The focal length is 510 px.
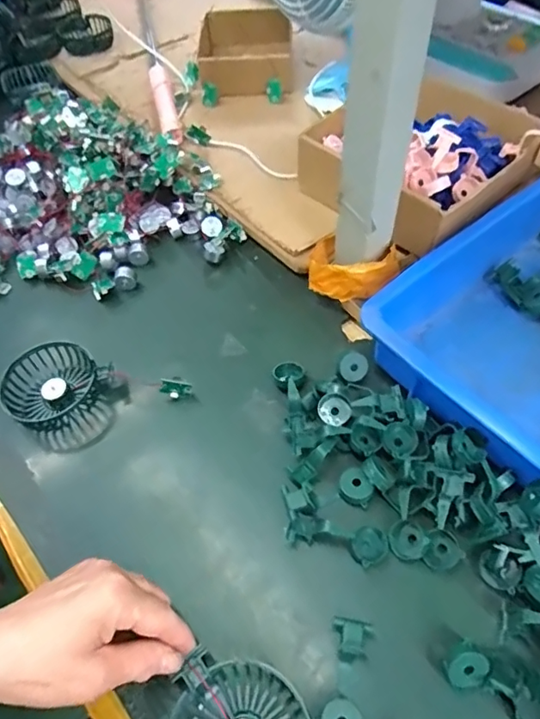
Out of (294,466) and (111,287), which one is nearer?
(294,466)

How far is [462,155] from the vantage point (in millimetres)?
556

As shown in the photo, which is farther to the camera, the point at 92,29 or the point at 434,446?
the point at 92,29

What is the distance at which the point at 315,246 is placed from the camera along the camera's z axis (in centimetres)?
54.3

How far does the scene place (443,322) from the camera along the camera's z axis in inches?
19.98

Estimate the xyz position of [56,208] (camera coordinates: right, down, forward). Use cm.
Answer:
(-25.1, -17.7, 60.6)

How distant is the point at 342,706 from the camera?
33.3 cm

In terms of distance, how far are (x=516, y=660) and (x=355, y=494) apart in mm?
152

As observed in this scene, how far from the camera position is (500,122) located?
0.63m

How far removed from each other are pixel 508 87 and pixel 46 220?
2.008ft

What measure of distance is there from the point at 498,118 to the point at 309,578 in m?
0.57

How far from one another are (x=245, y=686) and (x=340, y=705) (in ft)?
0.21

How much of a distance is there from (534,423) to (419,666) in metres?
0.21

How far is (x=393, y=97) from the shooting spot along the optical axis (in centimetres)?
38.4

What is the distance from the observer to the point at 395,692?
350 mm

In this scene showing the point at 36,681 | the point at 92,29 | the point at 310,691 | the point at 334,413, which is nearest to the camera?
the point at 36,681

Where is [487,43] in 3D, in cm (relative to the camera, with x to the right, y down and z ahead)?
(30.2, -43.9, 72.5)

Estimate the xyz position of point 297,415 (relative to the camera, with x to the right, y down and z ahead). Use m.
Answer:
(0.025, 0.050, 0.460)

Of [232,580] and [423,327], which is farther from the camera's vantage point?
[423,327]

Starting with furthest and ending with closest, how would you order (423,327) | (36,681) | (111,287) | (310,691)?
(111,287) > (423,327) > (310,691) > (36,681)

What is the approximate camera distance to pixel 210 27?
2.632 feet

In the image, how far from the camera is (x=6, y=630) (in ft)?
0.97

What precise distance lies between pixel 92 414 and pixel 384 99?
1.211ft
